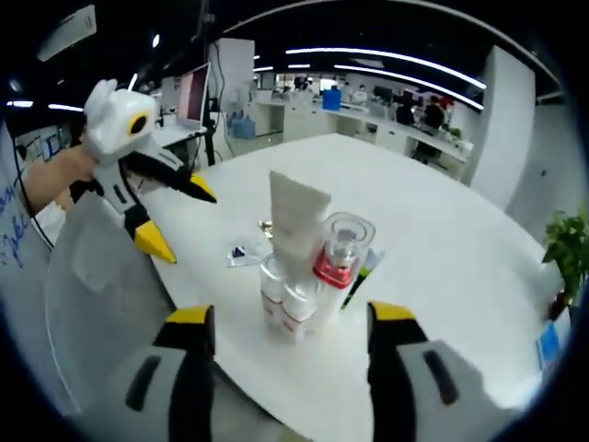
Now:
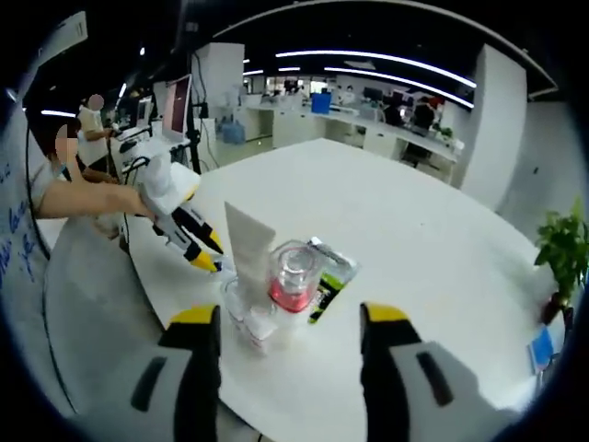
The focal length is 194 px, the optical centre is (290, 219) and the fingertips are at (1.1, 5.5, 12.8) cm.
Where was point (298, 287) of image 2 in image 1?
[347, 259]
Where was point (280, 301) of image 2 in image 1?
[327, 275]
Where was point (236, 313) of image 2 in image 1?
[272, 294]
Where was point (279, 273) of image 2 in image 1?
[329, 243]
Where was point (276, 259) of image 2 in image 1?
[328, 228]
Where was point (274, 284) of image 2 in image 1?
[322, 257]
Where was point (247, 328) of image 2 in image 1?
[283, 310]
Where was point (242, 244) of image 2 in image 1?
[287, 215]
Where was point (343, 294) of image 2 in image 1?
[367, 282]
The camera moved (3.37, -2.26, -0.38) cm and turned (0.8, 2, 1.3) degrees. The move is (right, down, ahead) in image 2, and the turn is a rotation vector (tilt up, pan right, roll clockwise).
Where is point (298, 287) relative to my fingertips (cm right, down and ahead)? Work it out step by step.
Match in image 1: (347, 259)
Lens distortion: small
With the camera's turn undone = (347, 259) rotated by (-0.8, -2, -1.3) degrees = (341, 260)
Parallax in x = 341 - 298 = 43 px
Pixels from centre = 341 - 290 = 51 px
Depth = (focal length * move right - pixels from centre * move ahead) / parallax = (194 * 3.37 - 51 * (-0.38)) / 43 = (653.78 - (-19.38)) / 43 = 673.16 / 43 = 15.7 cm
Right of the camera: about 0.7 cm
Down from the camera: about 5.8 cm
From the fingertips = (right, down, depth) - fingertips = (0.7, 5.8, 15.7) - (1.1, 5.5, 12.8) = (-0.4, 0.3, 2.9) cm
Is that point where the fingertips would close? no
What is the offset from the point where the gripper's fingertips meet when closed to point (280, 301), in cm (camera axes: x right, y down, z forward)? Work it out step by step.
Match in image 1: (327, 275)
Lens distortion: small
With the camera's turn undone = (327, 275) rotated by (-0.8, -2, -1.3) degrees = (321, 277)
Parallax in x = 321 - 280 = 41 px
Pixels from centre = 321 - 290 = 31 px
Depth = (focal length * move right - pixels from centre * move ahead) / parallax = (194 * 3.37 - 31 * (-0.38)) / 41 = (653.78 - (-11.78)) / 41 = 665.56 / 41 = 16.2 cm
Right of the camera: about -1.0 cm
Down from the camera: about 7.3 cm
From the fingertips = (right, down, depth) - fingertips = (-1.0, 7.3, 16.2) - (1.1, 5.5, 12.8) = (-2.1, 1.8, 3.4) cm
Is that point where the fingertips would close? no
